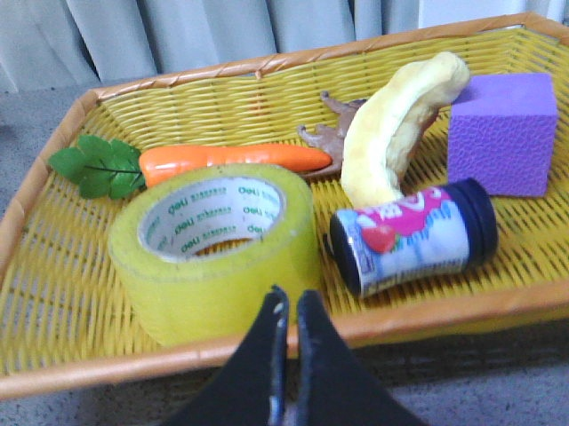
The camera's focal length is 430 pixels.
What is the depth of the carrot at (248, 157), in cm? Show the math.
Actual size ≈ 13.6 cm
Edges: (140, 168), (320, 150)
Size in the image = √((320 − 140)² + (168 − 150)²) = 181 px
Distance = focal length × actual size ÷ size in the image = 430 × 13.6 ÷ 181 = 32.3 cm
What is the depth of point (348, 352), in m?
0.081
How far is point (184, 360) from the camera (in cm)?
16.4
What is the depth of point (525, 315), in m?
0.163
